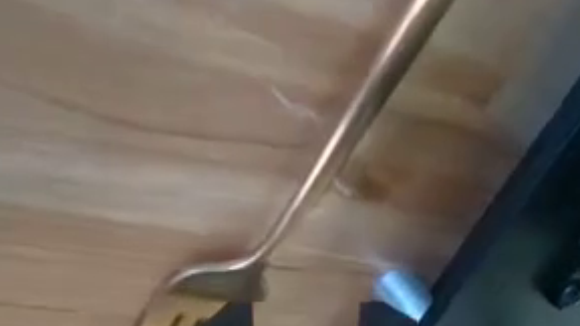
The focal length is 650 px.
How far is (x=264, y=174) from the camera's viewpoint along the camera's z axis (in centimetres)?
15.5

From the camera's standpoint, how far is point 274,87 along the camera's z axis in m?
0.143

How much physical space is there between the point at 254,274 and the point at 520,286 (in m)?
0.070

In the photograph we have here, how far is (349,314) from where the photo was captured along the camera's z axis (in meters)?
0.201

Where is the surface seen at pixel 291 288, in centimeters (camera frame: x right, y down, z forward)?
(0.0, 3.5, 18.1)

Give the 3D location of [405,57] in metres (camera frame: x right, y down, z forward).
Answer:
(0.027, -0.024, 0.156)

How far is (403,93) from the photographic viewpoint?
162 mm

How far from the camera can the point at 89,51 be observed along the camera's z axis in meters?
0.119

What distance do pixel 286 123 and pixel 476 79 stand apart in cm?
5.4

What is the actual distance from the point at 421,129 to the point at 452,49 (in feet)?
0.072

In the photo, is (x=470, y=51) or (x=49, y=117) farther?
(x=470, y=51)

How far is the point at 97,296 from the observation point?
15.0 cm

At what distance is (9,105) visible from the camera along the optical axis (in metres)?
0.116

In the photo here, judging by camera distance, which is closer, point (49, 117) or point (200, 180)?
point (49, 117)

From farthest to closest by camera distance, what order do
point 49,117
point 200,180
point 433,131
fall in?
point 433,131 → point 200,180 → point 49,117

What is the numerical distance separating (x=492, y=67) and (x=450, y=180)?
0.034 meters

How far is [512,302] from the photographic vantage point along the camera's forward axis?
0.177 m
